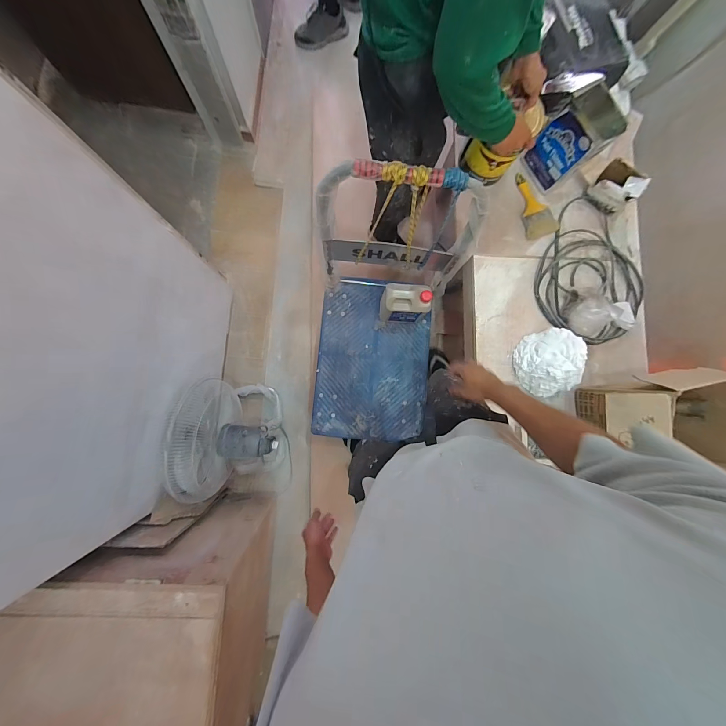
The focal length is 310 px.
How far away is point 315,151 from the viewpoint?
1.51 m

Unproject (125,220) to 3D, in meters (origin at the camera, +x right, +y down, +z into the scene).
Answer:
(-0.591, -0.353, 0.778)

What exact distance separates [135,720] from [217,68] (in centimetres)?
187.9

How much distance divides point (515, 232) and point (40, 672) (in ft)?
5.25

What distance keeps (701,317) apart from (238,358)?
1758mm

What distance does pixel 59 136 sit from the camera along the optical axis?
1.961ft

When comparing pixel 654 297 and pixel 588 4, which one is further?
pixel 654 297

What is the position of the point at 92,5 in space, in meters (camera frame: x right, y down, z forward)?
(-1.061, -1.400, 1.226)

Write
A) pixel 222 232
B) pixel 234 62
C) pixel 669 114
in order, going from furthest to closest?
1. pixel 222 232
2. pixel 234 62
3. pixel 669 114

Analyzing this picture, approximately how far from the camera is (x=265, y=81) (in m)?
1.49

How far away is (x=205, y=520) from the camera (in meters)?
1.02

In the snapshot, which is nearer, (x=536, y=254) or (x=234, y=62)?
(x=536, y=254)

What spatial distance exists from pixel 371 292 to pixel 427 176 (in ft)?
2.23

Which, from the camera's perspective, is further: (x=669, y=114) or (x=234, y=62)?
(x=234, y=62)

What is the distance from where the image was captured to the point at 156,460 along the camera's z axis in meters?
0.91

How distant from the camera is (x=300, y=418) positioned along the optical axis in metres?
1.47

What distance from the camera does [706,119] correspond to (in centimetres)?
100.3

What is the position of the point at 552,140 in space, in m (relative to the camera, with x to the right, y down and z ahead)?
(0.553, -0.649, 0.913)

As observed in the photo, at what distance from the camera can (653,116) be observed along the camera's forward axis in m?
1.15

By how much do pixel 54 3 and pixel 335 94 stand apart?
1066 millimetres

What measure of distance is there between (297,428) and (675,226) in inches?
65.20

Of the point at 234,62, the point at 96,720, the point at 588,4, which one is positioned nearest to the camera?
the point at 96,720

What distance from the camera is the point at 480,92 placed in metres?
0.54
